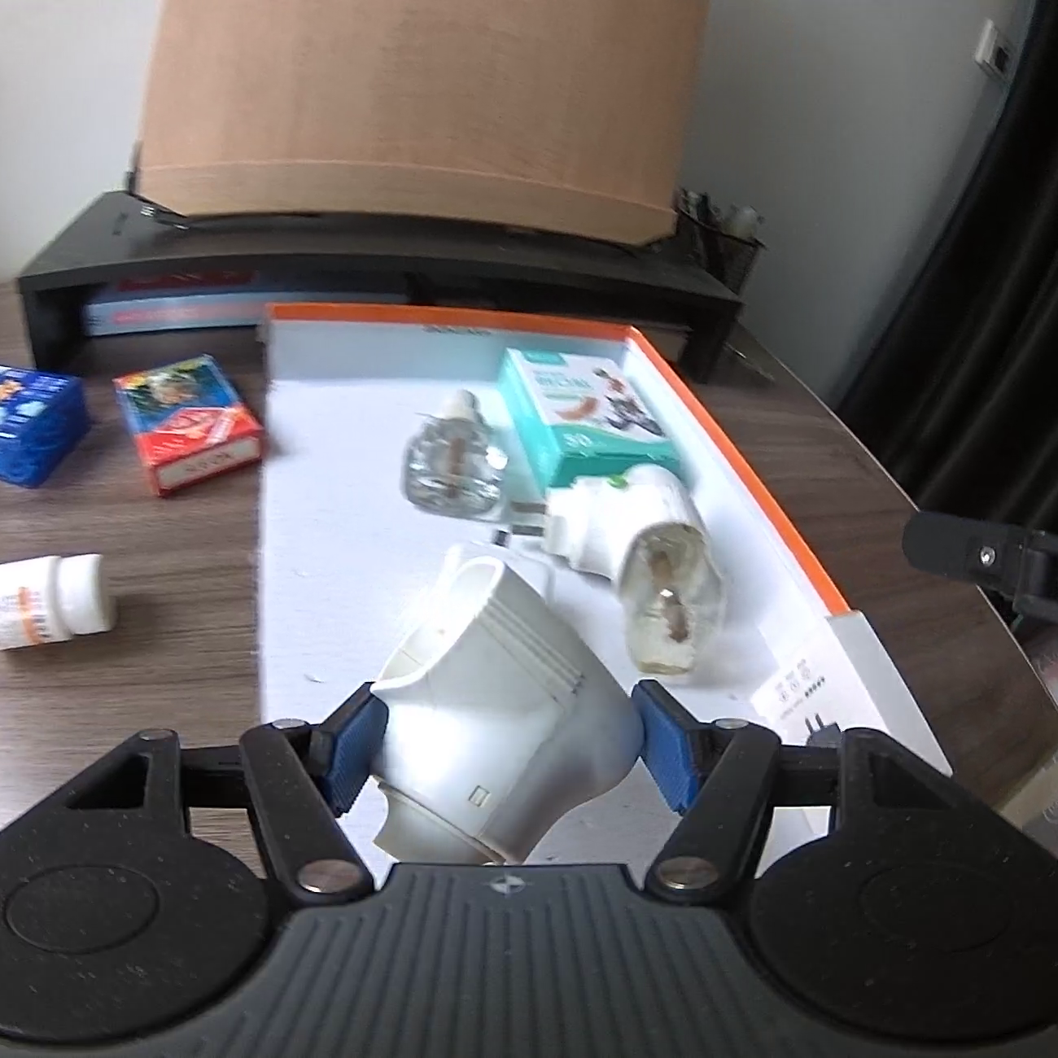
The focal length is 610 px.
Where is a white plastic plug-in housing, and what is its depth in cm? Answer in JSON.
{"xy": [512, 725], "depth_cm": 11.1}
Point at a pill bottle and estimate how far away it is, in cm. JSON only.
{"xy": [32, 601], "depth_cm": 16.6}
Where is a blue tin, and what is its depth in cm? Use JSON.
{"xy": [10, 424], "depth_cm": 21.3}
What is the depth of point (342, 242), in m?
0.314
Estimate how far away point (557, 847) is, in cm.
18.2
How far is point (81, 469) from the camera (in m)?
0.250
